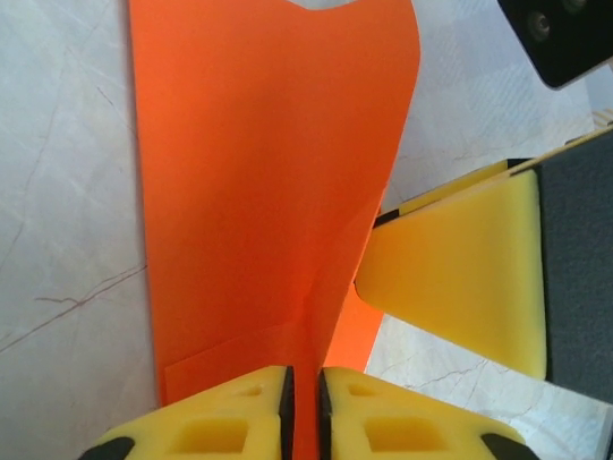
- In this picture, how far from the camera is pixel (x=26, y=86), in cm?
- ~8 cm.
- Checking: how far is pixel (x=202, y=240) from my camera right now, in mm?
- ~105 mm.
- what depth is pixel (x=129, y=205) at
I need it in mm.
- ~95 mm.
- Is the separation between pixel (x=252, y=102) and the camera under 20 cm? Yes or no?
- Yes.
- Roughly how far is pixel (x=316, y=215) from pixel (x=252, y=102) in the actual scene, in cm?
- ~4 cm.
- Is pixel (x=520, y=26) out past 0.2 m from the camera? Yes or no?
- No.
